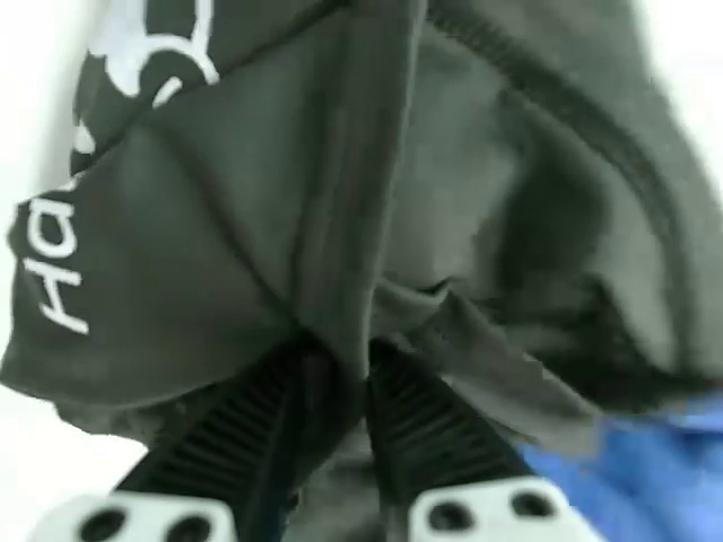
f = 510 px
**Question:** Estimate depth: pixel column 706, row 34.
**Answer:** 13.8 cm, roughly.

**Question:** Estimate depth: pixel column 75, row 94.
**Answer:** 15.8 cm, roughly.

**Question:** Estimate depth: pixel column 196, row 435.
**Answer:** 9.1 cm, roughly.

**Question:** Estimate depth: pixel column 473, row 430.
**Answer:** 9.3 cm, roughly.

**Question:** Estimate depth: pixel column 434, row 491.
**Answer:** 8.0 cm, roughly.

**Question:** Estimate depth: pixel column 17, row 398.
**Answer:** 18.5 cm, roughly.

